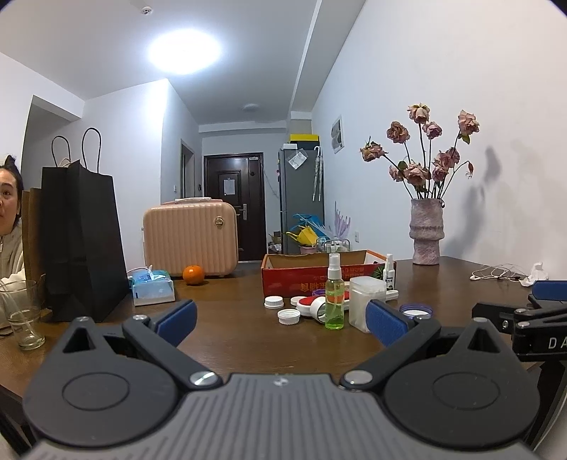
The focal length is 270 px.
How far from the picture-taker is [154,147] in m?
2.745

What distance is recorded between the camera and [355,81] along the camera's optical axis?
6.243 feet

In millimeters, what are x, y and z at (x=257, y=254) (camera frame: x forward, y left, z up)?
(5187, 481, -352)

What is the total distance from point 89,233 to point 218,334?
33.5 cm

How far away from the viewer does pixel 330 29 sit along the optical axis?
1.784 metres

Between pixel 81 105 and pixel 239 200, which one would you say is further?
pixel 239 200

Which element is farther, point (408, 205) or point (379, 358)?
point (408, 205)

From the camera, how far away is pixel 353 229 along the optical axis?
235.5 cm

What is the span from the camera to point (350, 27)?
1.714 meters

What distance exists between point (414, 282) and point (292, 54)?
112.55 inches

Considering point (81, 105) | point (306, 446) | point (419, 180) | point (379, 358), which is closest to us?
point (306, 446)

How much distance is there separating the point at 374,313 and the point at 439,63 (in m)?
1.268

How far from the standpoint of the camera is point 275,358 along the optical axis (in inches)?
13.34

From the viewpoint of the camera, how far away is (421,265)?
85.0 cm

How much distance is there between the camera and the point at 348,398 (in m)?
0.051

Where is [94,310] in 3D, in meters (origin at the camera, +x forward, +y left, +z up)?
(0.416, 0.375, -0.148)

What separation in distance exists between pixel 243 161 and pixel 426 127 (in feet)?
15.309

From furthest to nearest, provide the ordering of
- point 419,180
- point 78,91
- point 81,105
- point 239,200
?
point 239,200, point 81,105, point 78,91, point 419,180

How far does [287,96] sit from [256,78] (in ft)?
2.460

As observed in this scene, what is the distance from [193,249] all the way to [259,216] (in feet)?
14.363

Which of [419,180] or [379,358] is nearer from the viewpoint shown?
[379,358]

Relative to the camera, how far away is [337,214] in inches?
112.43

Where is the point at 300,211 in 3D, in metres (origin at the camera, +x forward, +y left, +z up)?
(3.434, -0.238, 0.328)
